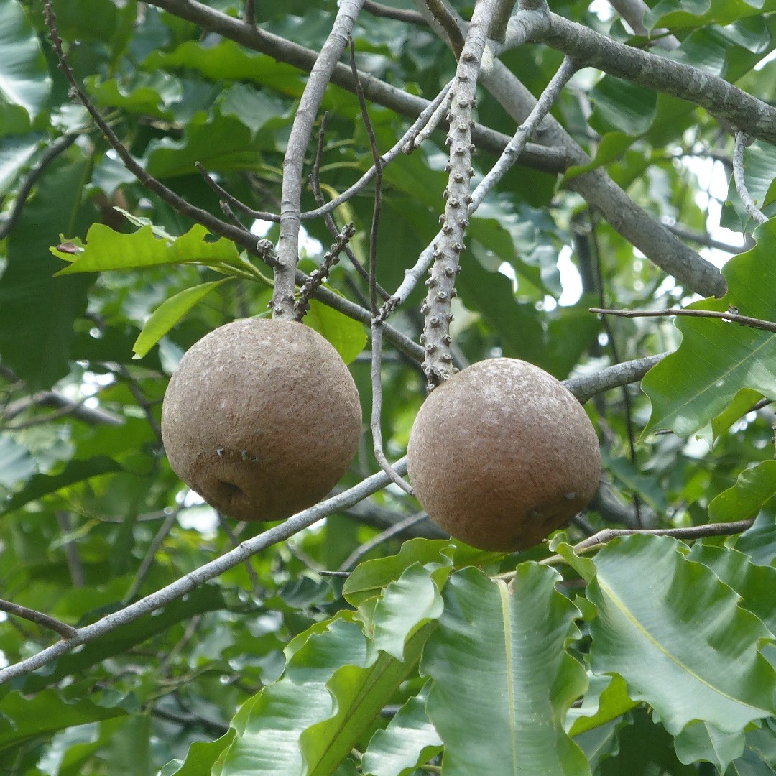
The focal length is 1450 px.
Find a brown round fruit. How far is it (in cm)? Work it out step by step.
Location: (261, 419)
Opposite edges: (226, 514), (297, 322)
Span in pixels = √((297 − 226)² + (514 − 322)²) = 205 px
Real span ≈ 10.1 cm
Distance from the camera = focal length × real span ÷ span in pixels = 1450 × 10.1 ÷ 205 = 71.4 cm
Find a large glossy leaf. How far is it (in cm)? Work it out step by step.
Location: (147, 251)
Opposite edges: (51, 251), (236, 250)
Span in pixels = √((236 − 51)² + (251 − 250)²) = 185 px
Real span ≈ 10.3 cm
Distance from the camera = focal length × real span ÷ span in pixels = 1450 × 10.3 ÷ 185 = 80.7 cm
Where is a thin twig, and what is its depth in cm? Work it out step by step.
Location: (487, 179)
Opposite edges: (382, 317), (573, 67)
Span in pixels = √((573 − 382)² + (317 − 67)²) = 315 px
Real span ≈ 17.8 cm
Distance from the camera = focal length × real span ÷ span in pixels = 1450 × 17.8 ÷ 315 = 81.9 cm
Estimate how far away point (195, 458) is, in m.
0.723
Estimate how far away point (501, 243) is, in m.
1.163
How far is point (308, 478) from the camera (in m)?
0.722
